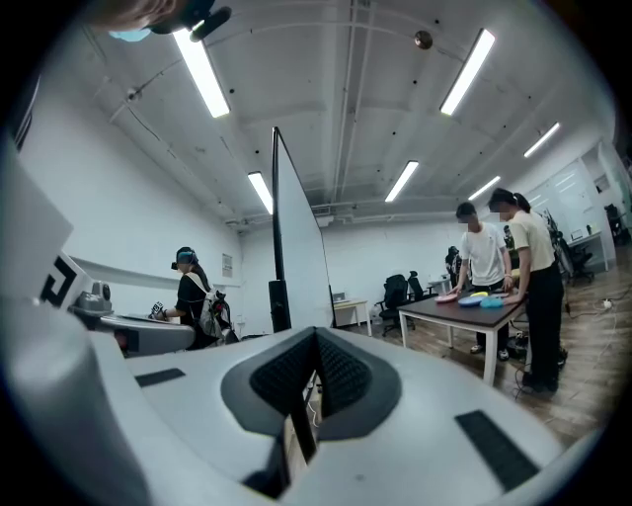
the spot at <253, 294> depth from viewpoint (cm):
371.8
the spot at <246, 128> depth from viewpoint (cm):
163.8
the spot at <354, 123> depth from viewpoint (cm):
172.1
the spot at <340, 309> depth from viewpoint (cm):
364.9
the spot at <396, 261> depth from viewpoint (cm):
381.7
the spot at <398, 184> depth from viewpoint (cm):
236.9
